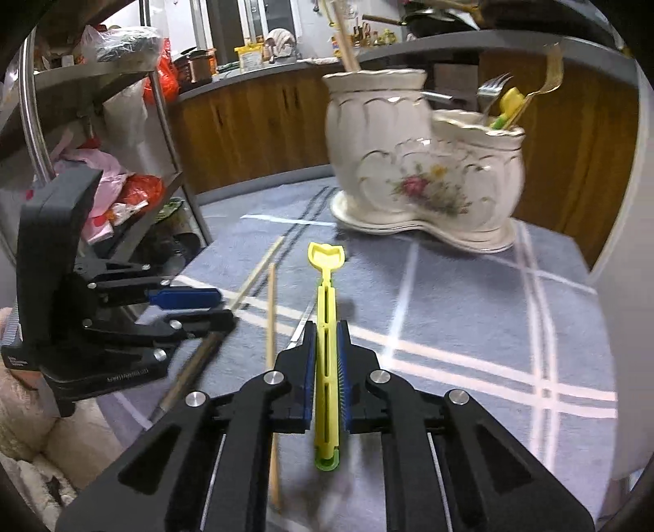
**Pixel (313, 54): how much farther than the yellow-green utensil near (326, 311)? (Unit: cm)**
122.8

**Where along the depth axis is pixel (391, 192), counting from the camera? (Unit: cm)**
19.3

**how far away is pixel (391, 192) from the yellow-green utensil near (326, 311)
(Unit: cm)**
11.8

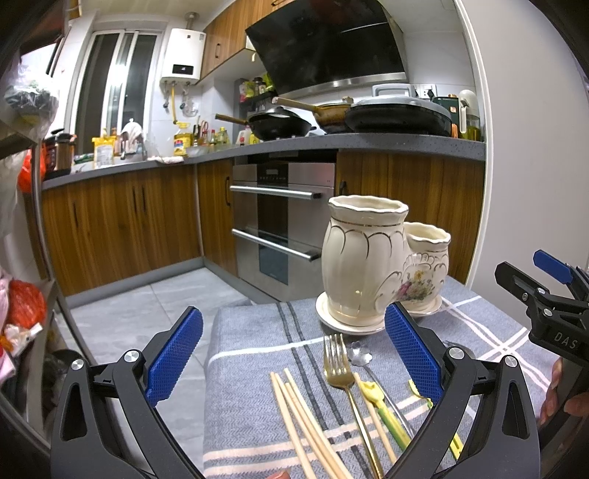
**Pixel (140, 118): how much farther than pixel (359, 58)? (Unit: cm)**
56.9

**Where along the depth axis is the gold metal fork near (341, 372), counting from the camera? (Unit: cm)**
19.7

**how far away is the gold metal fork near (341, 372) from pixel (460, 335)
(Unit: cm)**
17.8

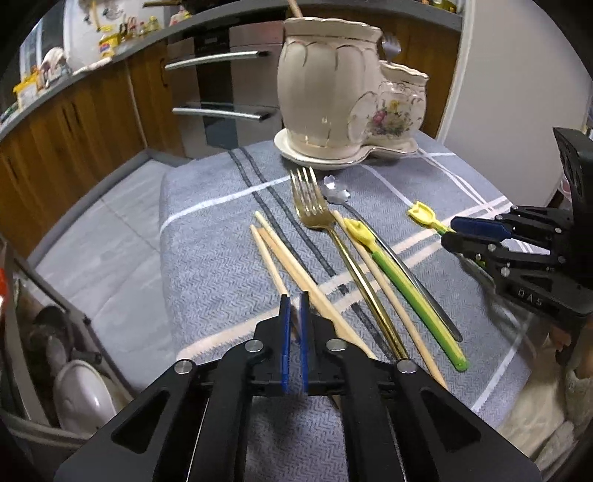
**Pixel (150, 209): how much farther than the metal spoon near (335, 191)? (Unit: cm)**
73.4

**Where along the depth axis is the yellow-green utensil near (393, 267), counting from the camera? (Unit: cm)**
15.0

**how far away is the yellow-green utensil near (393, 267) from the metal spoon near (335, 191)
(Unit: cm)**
9.0

